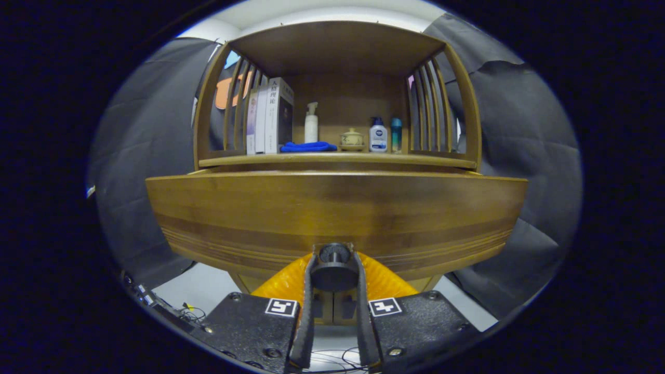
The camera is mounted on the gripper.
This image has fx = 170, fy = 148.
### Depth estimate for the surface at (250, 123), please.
About 41.3 centimeters.

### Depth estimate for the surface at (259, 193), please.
About 13.5 centimeters.

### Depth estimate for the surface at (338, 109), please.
About 59.8 centimeters.

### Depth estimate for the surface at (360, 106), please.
About 59.3 centimeters.

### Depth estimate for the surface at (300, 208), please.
About 13.8 centimeters.

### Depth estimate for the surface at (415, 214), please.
About 13.8 centimeters.

